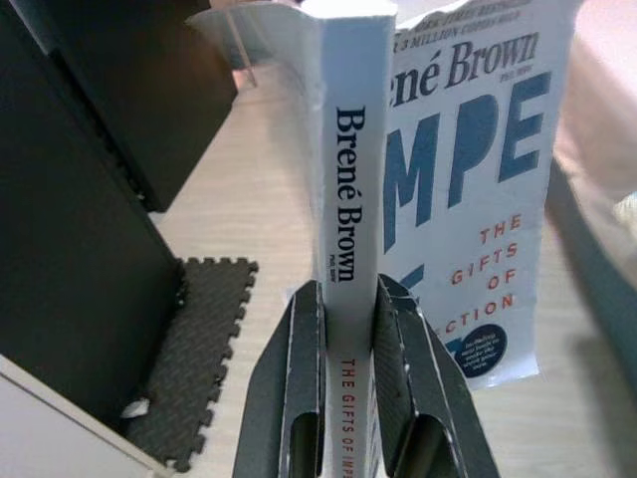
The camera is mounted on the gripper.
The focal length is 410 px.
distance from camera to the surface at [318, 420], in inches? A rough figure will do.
3 inches
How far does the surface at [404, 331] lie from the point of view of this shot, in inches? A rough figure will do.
3 inches
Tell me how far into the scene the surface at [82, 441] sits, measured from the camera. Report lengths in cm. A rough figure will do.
66 centimetres
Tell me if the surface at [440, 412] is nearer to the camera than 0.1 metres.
yes
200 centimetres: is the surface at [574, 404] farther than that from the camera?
no
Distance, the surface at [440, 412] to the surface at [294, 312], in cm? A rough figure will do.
3 centimetres
